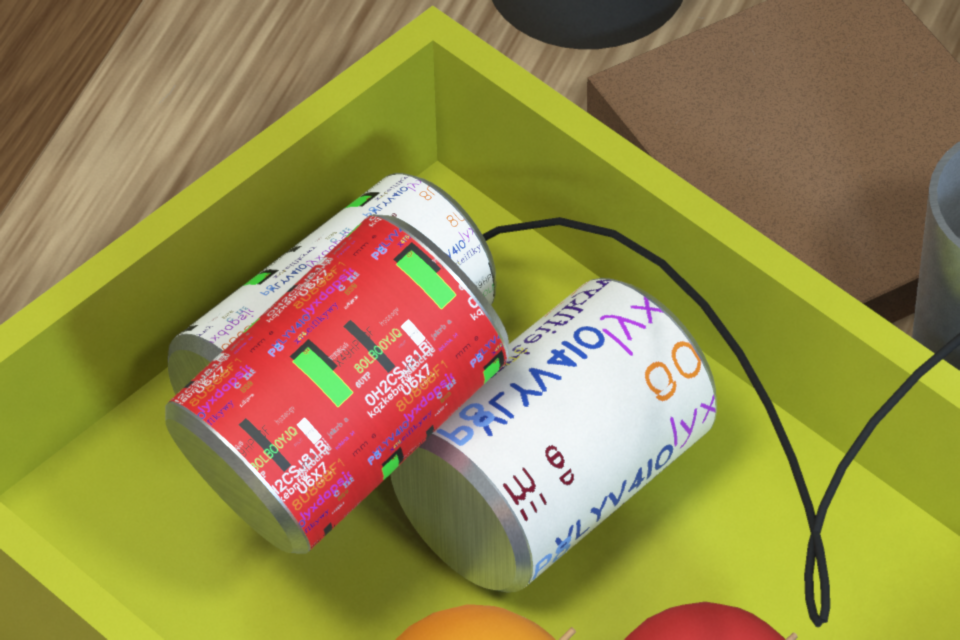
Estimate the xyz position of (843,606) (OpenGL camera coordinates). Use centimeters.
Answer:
(13.7, -10.8, -141.9)

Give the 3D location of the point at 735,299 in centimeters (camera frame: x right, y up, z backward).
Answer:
(9.9, 0.8, -145.8)

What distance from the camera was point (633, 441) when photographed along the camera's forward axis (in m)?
1.403

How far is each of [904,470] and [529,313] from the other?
0.560ft

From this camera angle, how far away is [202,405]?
52.59 inches

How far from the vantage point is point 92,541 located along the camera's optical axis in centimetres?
144.4

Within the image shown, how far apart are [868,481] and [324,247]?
229 millimetres

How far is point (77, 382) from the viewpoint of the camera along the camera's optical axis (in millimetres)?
1456

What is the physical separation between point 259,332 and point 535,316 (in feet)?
0.626

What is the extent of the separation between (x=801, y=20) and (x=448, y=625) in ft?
1.256

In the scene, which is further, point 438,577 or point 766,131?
point 766,131

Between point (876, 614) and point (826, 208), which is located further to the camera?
point (826, 208)

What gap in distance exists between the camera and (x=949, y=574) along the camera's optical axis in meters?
1.428

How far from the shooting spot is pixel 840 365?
1.430m

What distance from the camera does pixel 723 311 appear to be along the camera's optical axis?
147.0cm

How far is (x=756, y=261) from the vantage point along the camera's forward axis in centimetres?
143.4
